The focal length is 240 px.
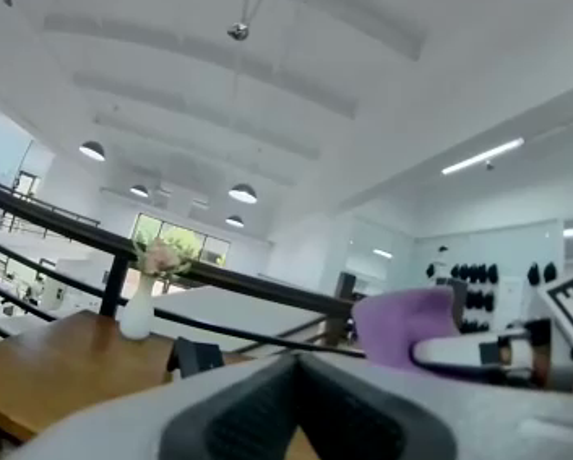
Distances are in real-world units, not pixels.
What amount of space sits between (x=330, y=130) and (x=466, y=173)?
2.641 metres

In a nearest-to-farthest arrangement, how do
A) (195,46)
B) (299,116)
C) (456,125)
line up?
(456,125) < (195,46) < (299,116)

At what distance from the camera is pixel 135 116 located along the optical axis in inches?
194.34

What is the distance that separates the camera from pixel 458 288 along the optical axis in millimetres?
1409

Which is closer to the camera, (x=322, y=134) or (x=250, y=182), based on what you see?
(x=322, y=134)

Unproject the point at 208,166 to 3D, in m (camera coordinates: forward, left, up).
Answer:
(6.422, 2.124, 1.741)

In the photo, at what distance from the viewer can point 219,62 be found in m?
3.407

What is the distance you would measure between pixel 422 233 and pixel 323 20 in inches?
157.56

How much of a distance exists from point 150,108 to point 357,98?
4310 mm

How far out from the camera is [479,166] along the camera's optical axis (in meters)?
3.569

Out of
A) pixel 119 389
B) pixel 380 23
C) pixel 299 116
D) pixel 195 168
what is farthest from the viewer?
pixel 195 168

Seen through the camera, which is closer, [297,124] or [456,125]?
[456,125]

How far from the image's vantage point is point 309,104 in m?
3.948

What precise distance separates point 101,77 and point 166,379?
6180 millimetres

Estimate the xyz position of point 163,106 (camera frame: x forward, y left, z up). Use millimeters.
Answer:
(4469, 2545, 2573)

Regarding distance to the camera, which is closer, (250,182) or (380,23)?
(380,23)

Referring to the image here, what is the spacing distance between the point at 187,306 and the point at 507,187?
4.660 m

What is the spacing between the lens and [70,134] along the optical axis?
500.8cm

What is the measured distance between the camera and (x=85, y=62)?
11.667ft

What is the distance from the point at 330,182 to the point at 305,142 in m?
1.324

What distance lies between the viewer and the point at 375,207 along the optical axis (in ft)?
14.974

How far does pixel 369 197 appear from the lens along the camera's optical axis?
310.9 centimetres

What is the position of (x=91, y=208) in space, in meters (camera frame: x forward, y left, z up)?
(5.739, 5.398, 0.613)
